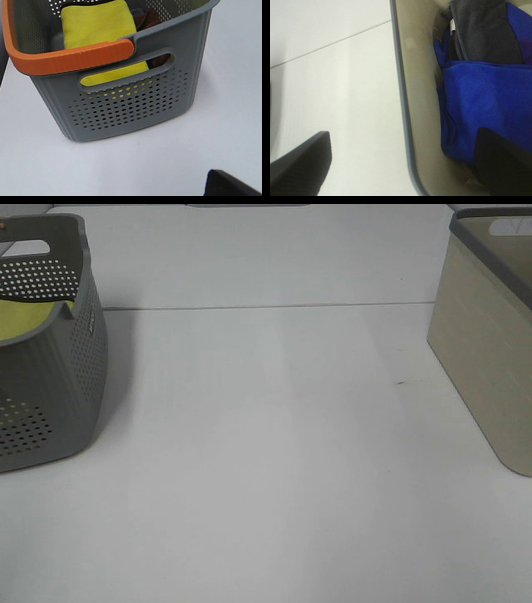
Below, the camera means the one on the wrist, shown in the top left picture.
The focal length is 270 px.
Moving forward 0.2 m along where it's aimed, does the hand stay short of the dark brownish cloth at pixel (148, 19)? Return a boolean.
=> True
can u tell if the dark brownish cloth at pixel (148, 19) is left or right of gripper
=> That's right.
